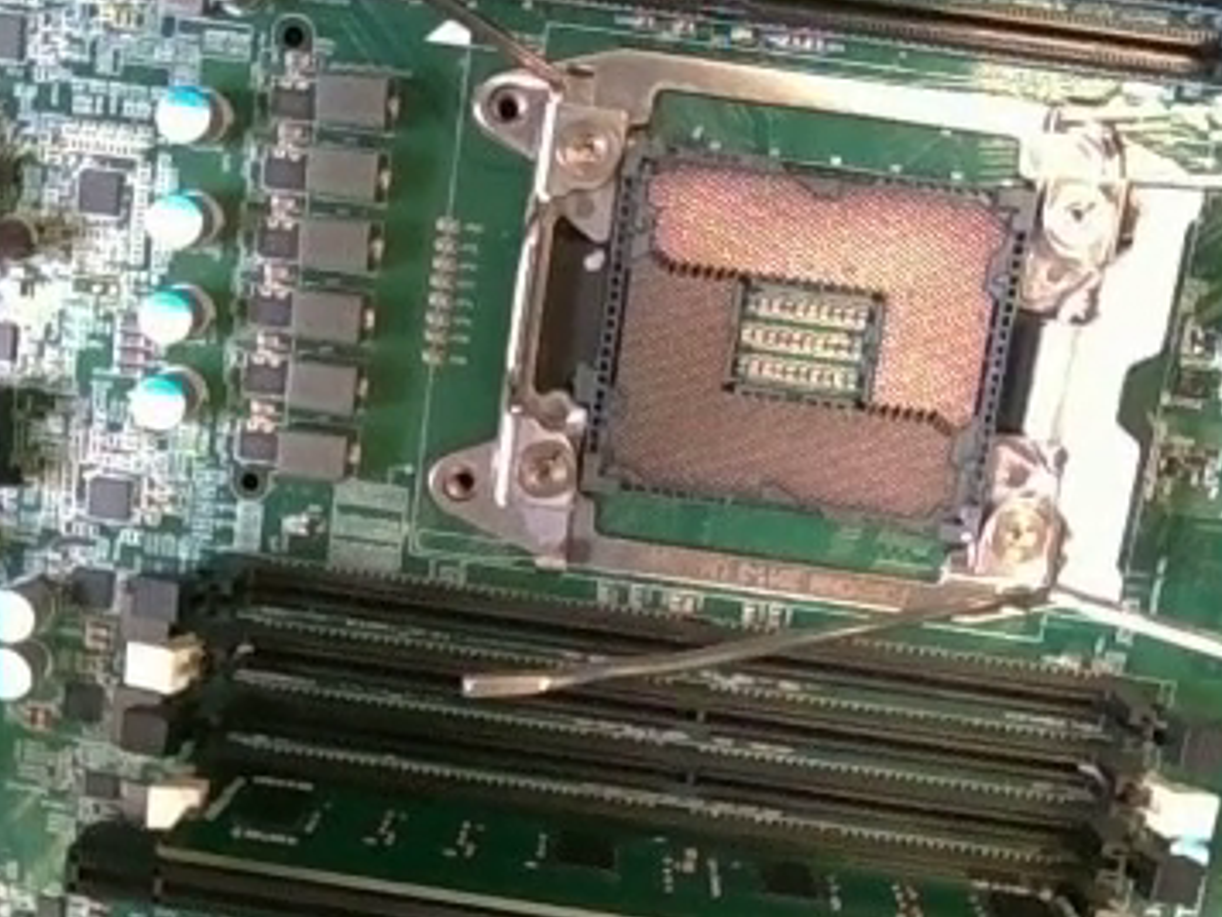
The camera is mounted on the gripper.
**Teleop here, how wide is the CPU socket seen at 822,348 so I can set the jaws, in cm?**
8.7

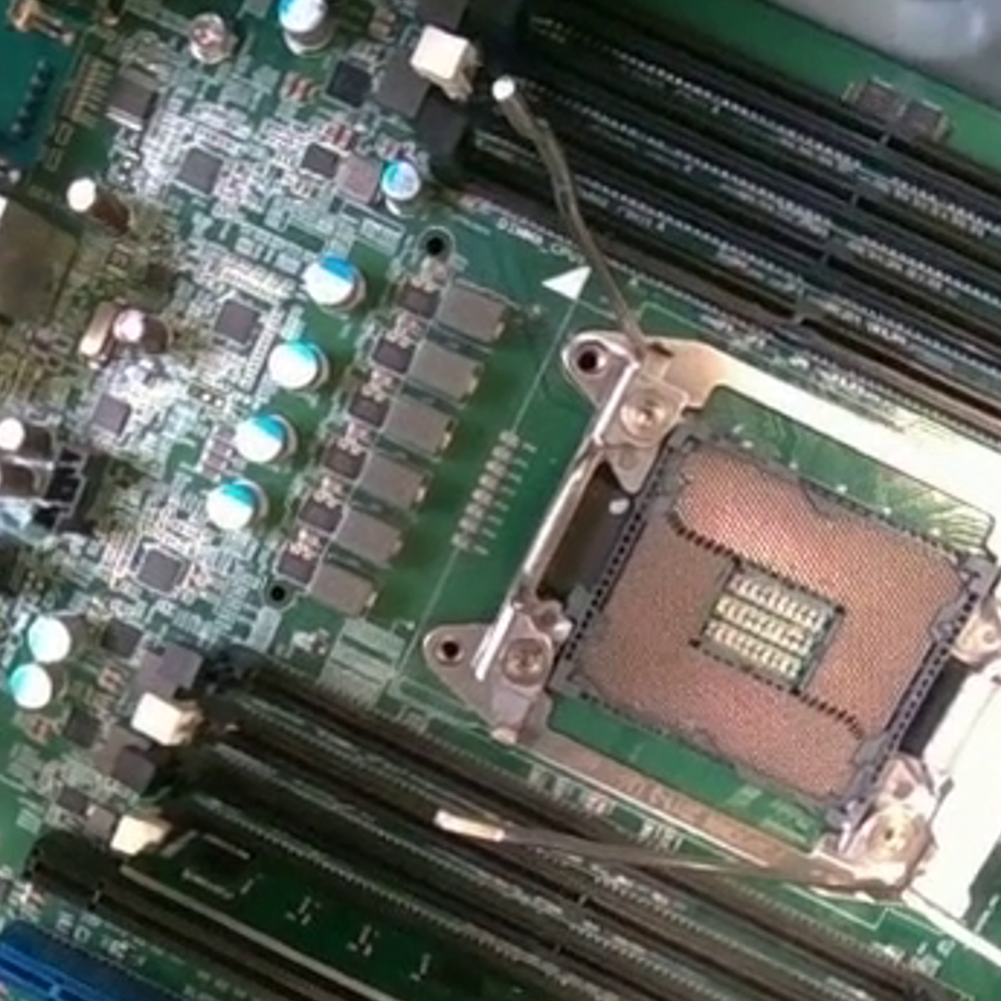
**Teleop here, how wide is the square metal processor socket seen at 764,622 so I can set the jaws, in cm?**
5.9

